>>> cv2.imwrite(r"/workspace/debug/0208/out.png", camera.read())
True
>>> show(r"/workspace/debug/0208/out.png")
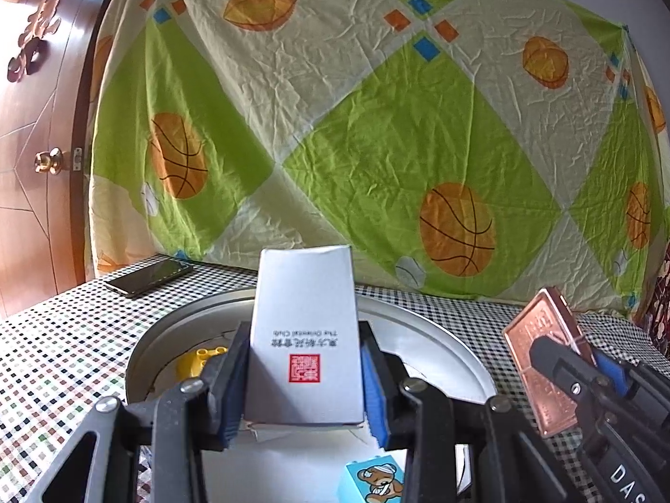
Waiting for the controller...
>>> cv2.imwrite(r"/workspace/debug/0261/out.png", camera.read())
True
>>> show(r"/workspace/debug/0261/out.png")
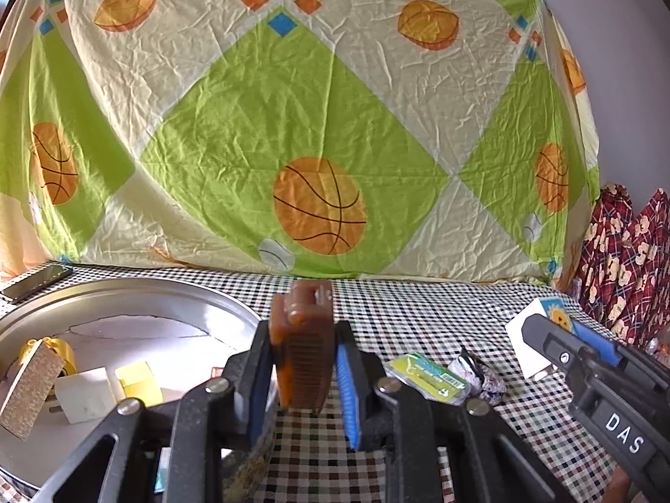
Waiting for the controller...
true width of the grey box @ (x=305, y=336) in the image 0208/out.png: 0.040 meters
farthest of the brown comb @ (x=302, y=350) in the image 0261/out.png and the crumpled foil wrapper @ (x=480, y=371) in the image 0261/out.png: The crumpled foil wrapper
